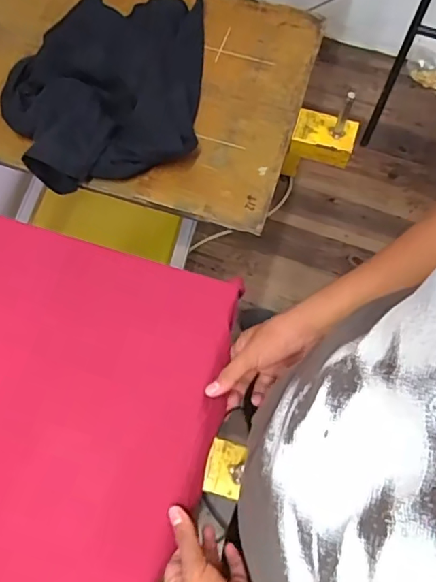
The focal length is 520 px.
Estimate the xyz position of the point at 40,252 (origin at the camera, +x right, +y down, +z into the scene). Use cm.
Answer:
(-22.2, -4.9, 64.0)

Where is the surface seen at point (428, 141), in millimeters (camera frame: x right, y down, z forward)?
(725, -516, 1764)

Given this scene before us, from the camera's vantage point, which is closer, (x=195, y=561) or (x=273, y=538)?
(x=273, y=538)

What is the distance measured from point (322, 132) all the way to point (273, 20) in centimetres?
20.4

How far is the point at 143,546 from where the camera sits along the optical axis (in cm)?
56.2

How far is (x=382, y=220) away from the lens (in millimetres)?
1647

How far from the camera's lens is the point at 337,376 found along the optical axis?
1.245 ft

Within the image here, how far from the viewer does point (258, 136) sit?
721 mm

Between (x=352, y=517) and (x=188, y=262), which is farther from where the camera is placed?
(x=188, y=262)

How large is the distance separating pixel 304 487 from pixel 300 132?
0.538 m

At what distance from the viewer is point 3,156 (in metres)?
0.696

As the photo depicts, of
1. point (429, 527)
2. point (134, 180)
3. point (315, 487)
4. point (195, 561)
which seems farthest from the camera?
point (134, 180)

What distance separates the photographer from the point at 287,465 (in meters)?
0.382

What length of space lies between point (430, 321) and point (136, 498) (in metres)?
0.408

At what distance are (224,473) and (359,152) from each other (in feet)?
4.569

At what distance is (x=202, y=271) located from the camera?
1.532 metres

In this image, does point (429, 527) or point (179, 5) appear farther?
point (179, 5)

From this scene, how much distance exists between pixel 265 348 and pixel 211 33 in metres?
0.495

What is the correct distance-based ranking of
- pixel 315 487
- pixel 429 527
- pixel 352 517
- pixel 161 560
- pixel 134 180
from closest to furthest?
pixel 429 527
pixel 352 517
pixel 315 487
pixel 161 560
pixel 134 180

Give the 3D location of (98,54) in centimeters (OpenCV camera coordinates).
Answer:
(-16.0, -31.9, 68.0)

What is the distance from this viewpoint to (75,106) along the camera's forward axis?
641 millimetres

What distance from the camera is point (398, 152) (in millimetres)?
1742

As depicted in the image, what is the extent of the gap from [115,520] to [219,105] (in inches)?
21.81
